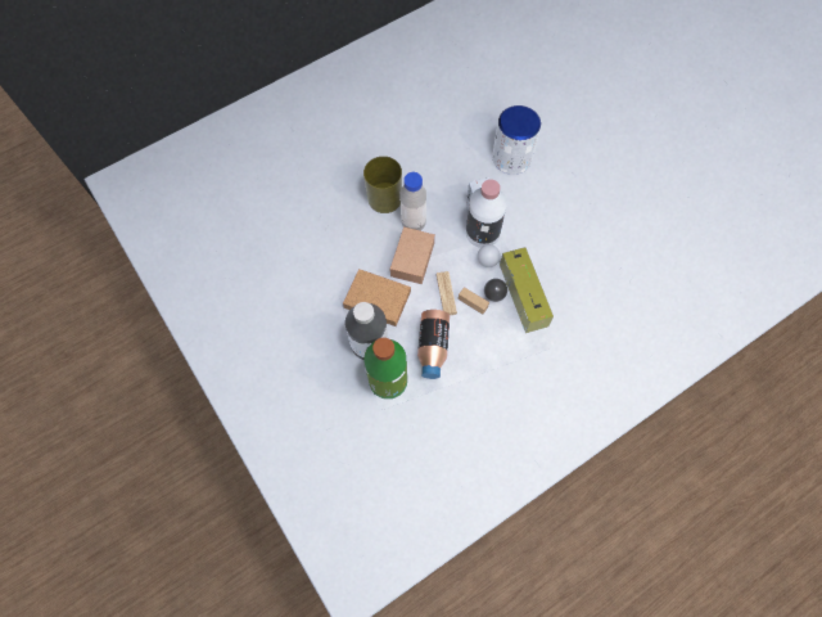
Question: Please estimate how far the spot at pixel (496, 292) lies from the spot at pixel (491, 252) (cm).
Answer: 7 cm

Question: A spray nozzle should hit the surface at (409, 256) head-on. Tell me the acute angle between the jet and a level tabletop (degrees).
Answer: 90 deg

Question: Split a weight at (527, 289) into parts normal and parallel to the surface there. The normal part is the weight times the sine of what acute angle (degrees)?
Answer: 90 deg

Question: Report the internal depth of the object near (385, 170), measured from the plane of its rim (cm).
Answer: 8 cm

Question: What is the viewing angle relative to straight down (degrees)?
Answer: 23 deg

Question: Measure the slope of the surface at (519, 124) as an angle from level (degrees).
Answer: 0 deg

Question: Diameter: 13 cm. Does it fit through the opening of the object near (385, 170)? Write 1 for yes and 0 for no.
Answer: 0

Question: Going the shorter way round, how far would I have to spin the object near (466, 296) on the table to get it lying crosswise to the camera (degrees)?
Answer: 35 deg

